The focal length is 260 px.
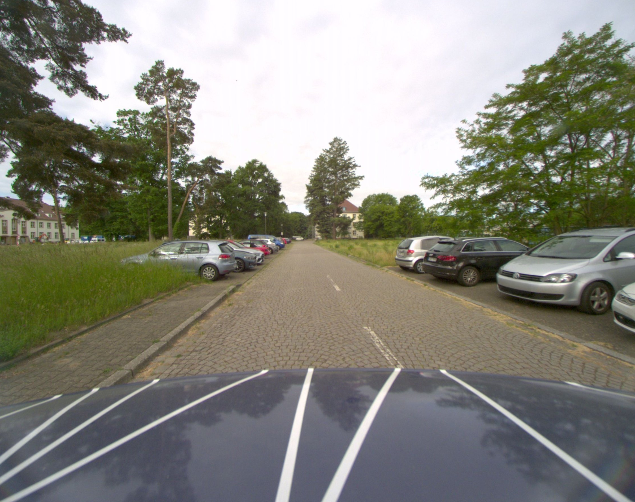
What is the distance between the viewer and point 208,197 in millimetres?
56061

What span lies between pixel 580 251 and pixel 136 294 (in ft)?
35.1

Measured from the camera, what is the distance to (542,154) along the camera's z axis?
41.1ft

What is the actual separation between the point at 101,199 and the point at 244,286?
305 inches

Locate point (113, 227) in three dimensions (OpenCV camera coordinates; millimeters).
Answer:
(-53357, -6252, 65603)

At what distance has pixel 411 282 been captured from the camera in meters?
9.47

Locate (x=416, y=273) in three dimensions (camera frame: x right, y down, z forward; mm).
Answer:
(3943, 882, 10413)

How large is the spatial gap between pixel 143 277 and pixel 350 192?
66041mm

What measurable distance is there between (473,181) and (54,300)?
16928mm

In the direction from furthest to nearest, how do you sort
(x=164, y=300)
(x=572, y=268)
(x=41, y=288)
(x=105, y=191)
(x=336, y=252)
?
(x=336, y=252) > (x=105, y=191) > (x=164, y=300) > (x=572, y=268) > (x=41, y=288)

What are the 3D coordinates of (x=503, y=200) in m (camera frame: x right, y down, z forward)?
(9.33, -2.53, 13.11)

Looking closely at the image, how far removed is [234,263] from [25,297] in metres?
6.38

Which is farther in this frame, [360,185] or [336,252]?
[360,185]

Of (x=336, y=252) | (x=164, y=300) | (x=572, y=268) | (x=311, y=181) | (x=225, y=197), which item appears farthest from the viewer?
(x=311, y=181)

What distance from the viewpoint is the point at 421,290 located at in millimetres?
8092

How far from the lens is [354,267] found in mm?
13766

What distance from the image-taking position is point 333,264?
15.0 metres

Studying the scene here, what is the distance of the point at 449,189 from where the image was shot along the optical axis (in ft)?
46.2

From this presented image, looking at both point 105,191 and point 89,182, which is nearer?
point 89,182

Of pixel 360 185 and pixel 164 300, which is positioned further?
pixel 360 185

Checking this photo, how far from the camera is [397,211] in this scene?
63.1 m

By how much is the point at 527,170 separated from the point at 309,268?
11130mm

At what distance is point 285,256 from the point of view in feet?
73.7
